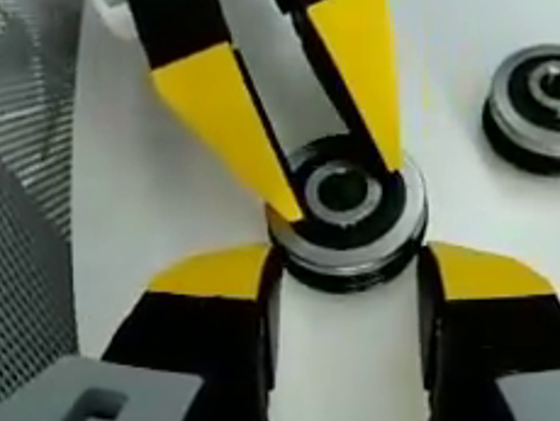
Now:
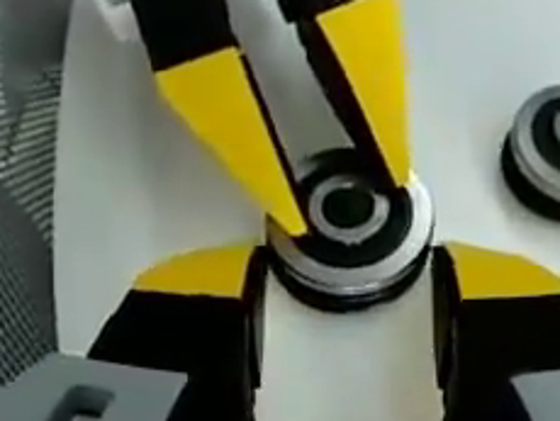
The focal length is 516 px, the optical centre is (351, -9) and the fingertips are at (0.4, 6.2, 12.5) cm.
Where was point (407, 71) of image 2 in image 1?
[396, 60]
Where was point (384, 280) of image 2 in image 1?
[378, 260]
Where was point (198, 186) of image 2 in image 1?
[204, 178]
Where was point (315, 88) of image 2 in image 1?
[311, 78]
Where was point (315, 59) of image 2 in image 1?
[309, 50]
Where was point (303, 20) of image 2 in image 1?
[296, 12]
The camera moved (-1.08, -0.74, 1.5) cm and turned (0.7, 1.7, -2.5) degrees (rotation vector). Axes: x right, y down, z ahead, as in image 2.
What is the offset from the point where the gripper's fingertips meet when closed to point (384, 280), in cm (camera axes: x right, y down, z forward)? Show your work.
Same point in image 1: (378, 260)
Lens distortion: too large to triangulate
Depth by eye ≈ 10.5 cm
Right of the camera ≈ 0.8 cm
Down from the camera ≈ 6.6 cm
Offset = (right, down, depth) − fingertips = (0.8, 6.6, 10.5) − (0.4, 6.2, 12.5) = (0.4, 0.4, -2.0) cm
If I closed now, would that point be between the fingertips? yes
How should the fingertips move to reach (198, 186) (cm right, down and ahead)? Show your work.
Same point in image 1: (204, 178)
Lens distortion: too large to triangulate
Depth by eye ≈ 14.4 cm
Right of the camera ≈ -4.6 cm
Down from the camera ≈ 5.9 cm
Offset = (right, down, depth) − fingertips = (-4.6, 5.9, 14.4) − (0.4, 6.2, 12.5) = (-5.0, -0.3, 1.9) cm
If I closed now, would that point be between the fingertips? no
